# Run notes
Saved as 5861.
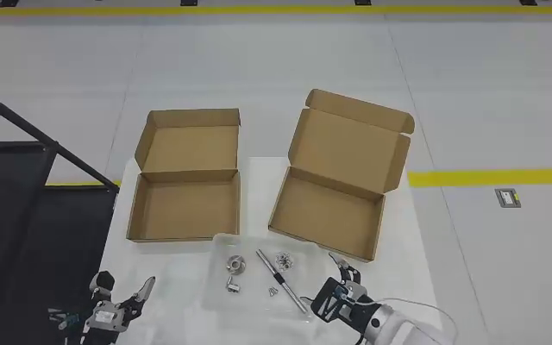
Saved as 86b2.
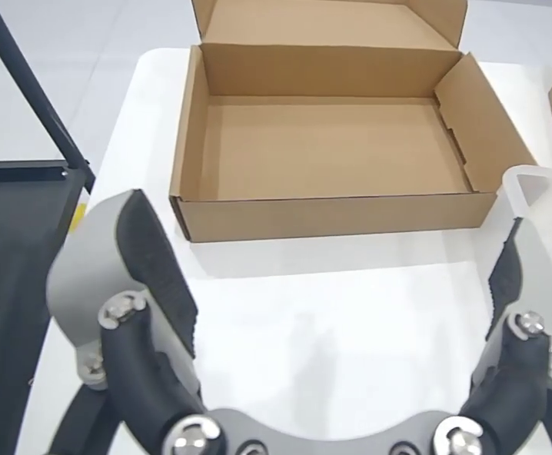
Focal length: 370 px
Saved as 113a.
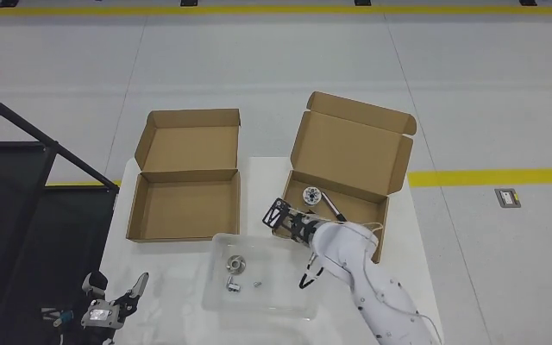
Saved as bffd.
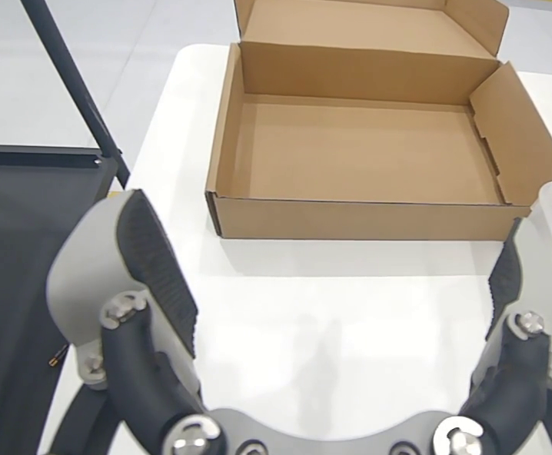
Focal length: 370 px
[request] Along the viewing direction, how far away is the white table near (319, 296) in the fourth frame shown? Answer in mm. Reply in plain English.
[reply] Around 316 millimetres.
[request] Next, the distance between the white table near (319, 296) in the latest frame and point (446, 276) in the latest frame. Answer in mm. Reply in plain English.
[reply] Best guess: 119 millimetres.
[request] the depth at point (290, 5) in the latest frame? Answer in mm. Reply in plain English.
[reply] Somewhere near 501 millimetres.
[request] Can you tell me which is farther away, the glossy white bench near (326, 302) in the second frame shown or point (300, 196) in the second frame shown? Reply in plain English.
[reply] Probably point (300, 196) in the second frame shown.
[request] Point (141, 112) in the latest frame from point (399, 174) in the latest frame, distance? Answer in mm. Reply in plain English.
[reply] I get 1054 millimetres.
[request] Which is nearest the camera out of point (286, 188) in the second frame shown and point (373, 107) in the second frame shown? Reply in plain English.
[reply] Point (286, 188) in the second frame shown is closer.
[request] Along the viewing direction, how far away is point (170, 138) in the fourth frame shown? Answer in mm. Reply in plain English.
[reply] It's about 423 millimetres away.
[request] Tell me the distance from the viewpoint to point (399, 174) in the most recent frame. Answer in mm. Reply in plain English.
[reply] Looks like 389 millimetres.
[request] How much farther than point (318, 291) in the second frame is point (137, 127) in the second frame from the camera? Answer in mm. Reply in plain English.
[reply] That's about 118 millimetres.
